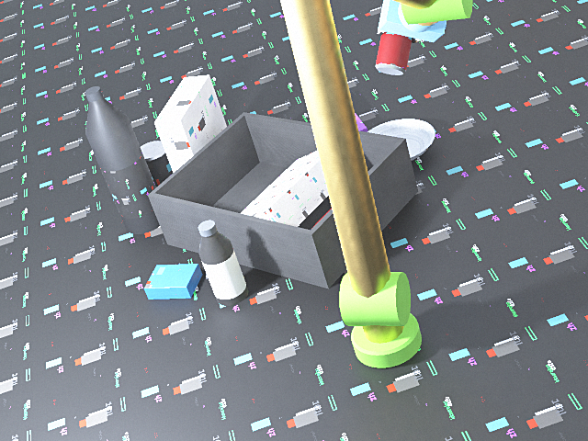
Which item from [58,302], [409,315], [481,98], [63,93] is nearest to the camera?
[409,315]

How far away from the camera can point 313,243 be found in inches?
74.00

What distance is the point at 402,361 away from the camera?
172.7 centimetres

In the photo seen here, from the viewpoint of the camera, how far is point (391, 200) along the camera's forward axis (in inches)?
80.25

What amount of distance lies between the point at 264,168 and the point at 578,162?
25.31 inches

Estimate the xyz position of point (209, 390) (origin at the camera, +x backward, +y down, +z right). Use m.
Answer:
(-1.799, 0.276, -0.138)

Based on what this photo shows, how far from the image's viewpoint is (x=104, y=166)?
7.055 ft

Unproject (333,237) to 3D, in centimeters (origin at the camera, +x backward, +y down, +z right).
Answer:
(-191.6, 2.9, 6.7)

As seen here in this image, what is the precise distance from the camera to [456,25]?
8.584 ft

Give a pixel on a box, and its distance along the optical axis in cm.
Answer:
(173, 281), 202.3 cm

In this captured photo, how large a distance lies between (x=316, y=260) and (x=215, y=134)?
0.504 meters

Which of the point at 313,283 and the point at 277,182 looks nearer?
the point at 313,283

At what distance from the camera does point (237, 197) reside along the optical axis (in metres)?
2.247

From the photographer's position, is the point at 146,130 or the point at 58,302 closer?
the point at 58,302

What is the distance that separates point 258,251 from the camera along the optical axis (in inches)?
78.58

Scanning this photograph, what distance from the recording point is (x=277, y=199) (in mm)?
1975

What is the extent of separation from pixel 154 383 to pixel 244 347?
16.1cm

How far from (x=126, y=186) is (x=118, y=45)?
0.975 metres
